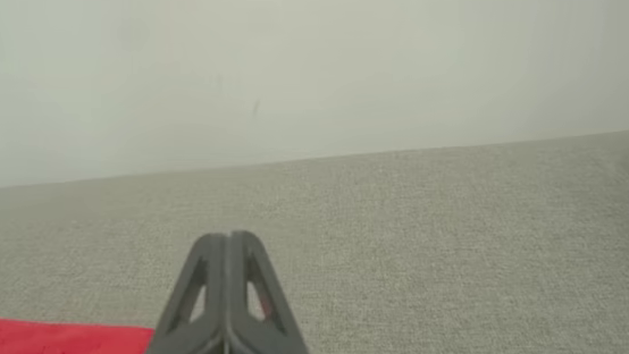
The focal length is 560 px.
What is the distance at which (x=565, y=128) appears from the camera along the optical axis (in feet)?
1.974

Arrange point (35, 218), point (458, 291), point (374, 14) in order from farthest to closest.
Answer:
point (374, 14)
point (35, 218)
point (458, 291)

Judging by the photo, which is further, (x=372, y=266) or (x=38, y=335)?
(x=372, y=266)

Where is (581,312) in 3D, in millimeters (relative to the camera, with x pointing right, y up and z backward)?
(117, -60, -253)

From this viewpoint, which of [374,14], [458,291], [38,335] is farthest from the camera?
[374,14]

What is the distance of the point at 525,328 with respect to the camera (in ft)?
0.808

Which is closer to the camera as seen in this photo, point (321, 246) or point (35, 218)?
point (321, 246)

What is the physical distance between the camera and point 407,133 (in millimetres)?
613

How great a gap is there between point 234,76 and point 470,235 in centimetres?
35.8

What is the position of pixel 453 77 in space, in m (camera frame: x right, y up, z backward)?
(0.136, 0.097, -0.587)

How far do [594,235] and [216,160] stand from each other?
425 millimetres

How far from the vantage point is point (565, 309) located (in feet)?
0.836

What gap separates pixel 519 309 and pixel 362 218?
11.4cm

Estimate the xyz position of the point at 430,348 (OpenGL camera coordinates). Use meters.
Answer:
(0.050, -0.074, -0.240)

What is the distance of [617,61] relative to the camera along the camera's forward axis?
574 mm

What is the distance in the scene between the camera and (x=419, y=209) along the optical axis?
0.350 meters

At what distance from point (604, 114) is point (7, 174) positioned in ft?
2.208

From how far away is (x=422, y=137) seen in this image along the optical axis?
614mm

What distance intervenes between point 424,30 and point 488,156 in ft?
0.648

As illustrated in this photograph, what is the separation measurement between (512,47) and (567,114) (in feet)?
0.298

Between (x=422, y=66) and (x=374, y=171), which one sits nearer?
(x=374, y=171)

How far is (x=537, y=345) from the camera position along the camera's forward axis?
237 millimetres

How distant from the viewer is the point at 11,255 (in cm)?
34.6
